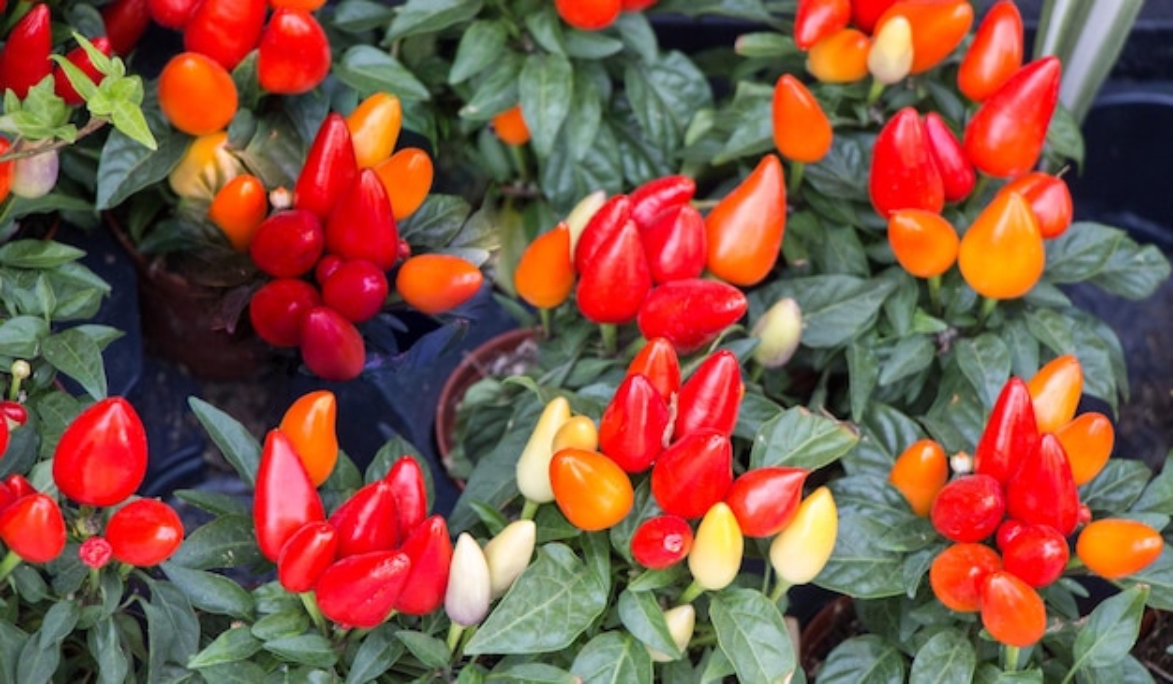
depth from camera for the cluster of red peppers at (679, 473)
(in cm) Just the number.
57.2
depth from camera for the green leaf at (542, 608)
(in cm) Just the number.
57.8
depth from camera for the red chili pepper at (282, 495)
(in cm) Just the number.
56.4
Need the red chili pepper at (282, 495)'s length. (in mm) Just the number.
30
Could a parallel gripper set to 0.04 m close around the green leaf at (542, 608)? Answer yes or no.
Yes
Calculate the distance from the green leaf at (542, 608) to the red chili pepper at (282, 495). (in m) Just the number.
0.069
